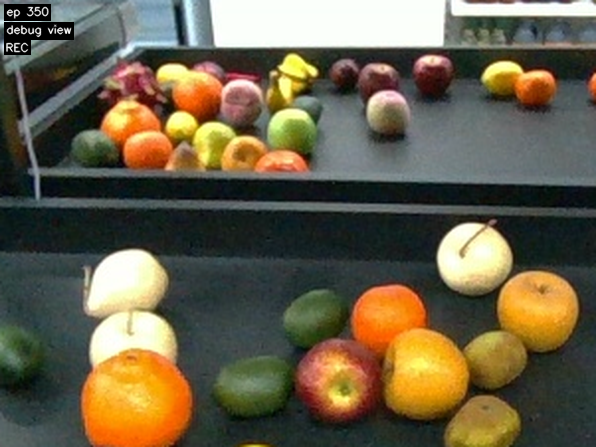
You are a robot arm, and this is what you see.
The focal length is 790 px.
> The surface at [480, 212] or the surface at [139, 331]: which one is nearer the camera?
the surface at [139, 331]
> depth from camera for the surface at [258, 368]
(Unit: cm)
75.3 cm
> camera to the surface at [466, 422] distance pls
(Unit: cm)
67.1 cm
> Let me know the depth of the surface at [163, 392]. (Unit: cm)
68.8 cm
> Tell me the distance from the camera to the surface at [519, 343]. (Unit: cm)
78.5 cm
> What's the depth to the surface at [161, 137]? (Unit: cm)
136.3 cm
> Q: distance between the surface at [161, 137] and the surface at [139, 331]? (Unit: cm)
63.6 cm
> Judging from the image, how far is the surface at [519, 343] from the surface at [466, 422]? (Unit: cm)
14.9 cm
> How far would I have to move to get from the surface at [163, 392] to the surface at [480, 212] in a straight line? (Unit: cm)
50.3 cm
